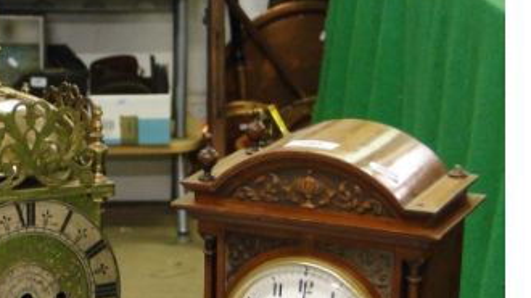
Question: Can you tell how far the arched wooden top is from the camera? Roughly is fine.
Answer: 153 cm

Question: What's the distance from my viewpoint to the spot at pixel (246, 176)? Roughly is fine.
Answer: 157 cm

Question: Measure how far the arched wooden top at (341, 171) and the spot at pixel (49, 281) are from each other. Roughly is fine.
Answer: 25 cm

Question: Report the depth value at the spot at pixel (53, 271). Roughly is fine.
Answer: 163 cm

